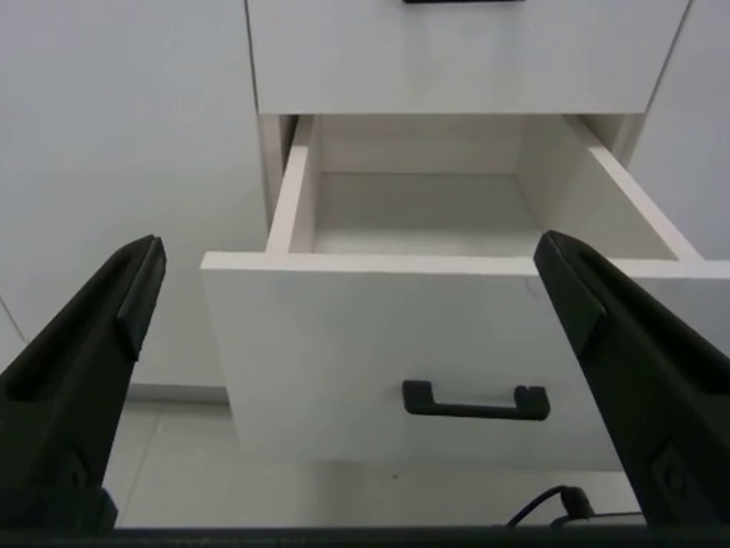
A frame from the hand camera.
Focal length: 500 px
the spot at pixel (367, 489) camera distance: 0.767 m
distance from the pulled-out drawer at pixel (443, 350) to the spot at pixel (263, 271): 0.129 m
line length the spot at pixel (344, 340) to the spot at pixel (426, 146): 0.484 m
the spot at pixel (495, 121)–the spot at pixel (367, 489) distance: 0.574 m
